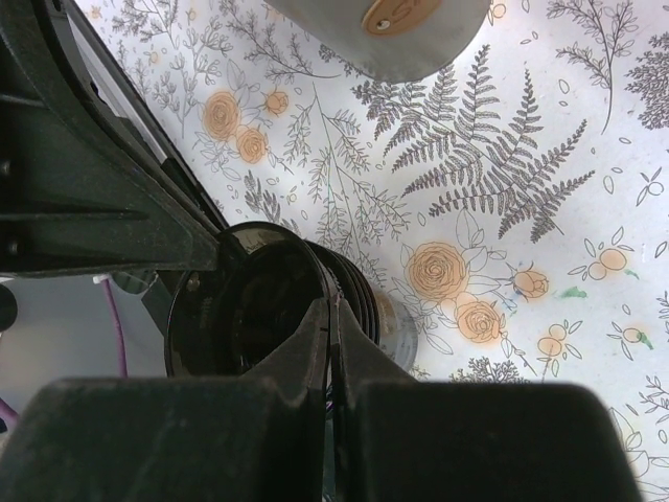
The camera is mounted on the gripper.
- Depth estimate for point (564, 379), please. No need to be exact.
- ~24cm
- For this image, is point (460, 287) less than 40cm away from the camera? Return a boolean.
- true
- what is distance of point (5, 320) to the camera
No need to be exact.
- ~52cm
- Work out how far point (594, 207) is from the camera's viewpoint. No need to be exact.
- ~23cm
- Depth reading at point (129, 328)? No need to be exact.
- ~43cm
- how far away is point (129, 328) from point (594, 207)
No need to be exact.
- ~42cm
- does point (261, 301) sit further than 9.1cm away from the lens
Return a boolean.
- true
